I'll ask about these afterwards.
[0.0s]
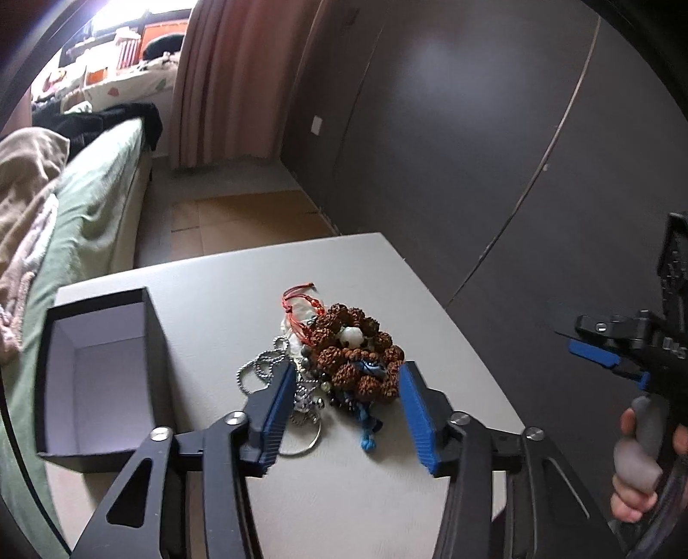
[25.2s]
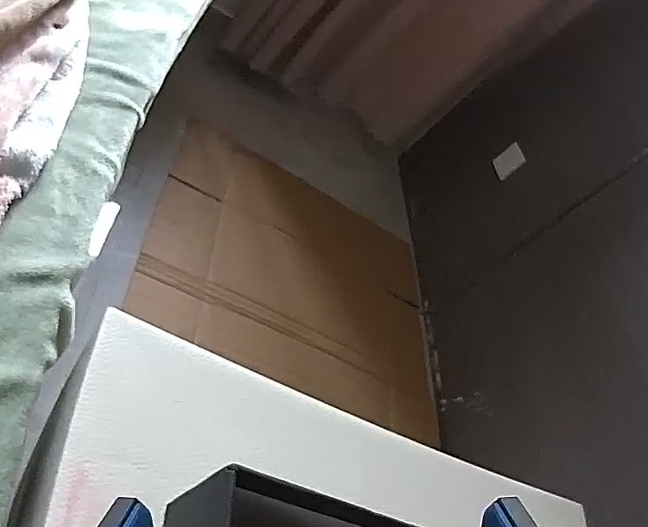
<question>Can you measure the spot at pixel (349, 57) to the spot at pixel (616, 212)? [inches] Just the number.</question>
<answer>33</answer>
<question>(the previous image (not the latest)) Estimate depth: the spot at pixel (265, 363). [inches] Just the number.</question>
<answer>8</answer>
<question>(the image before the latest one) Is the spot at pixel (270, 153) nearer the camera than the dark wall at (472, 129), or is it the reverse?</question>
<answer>dark wall at (472, 129)</answer>
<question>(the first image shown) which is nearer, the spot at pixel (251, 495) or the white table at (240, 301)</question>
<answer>spot at pixel (251, 495)</answer>
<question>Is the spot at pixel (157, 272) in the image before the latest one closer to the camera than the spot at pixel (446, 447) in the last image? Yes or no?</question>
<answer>Yes.</answer>
